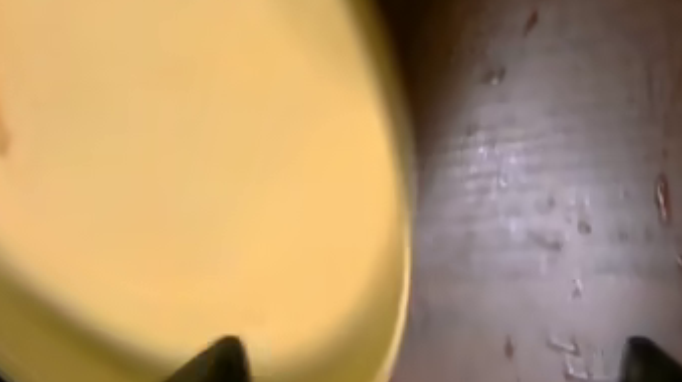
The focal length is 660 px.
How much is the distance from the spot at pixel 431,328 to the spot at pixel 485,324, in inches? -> Approximately 0.7in.
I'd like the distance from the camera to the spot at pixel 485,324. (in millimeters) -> Approximately 202mm.
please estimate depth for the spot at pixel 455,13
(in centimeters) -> Approximately 14.7cm.
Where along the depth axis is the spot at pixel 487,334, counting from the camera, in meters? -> Approximately 0.204m.
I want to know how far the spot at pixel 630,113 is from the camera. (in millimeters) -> Approximately 147mm.
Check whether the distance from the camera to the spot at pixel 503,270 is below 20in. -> Yes.
